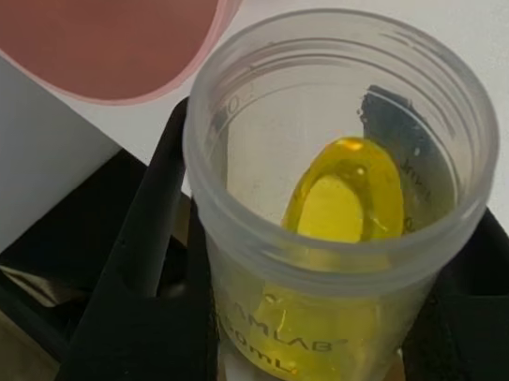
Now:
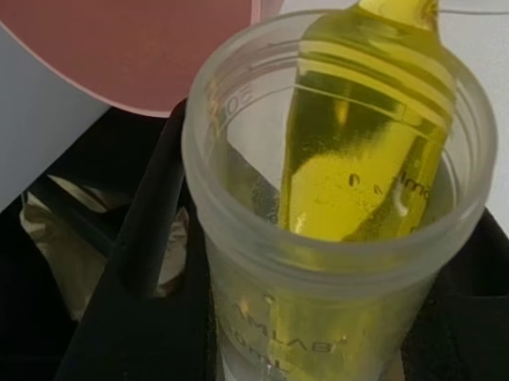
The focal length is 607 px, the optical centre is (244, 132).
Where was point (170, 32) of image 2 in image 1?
[143, 40]
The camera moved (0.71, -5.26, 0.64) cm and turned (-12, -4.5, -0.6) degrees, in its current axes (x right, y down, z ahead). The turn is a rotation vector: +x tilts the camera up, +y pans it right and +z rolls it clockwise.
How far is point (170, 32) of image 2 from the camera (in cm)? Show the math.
Match in image 1: (143, 40)
Lens distortion: small
Without the rotation = (143, 40) rotated by (12, 4.5, 0.6) degrees = (189, -96)
Disparity in y = -96 - 32 = -128 px
Pixels from centre = -96 - 132 = -228 px
Depth = (focal length * move down - pixels from centre * move ahead) / disparity = (607 * (-5.26) - (-228) * 0.64) / (-128) = (-3192.82 - (-145.92)) / (-128) = -3046.9 / (-128) = 23.8 cm
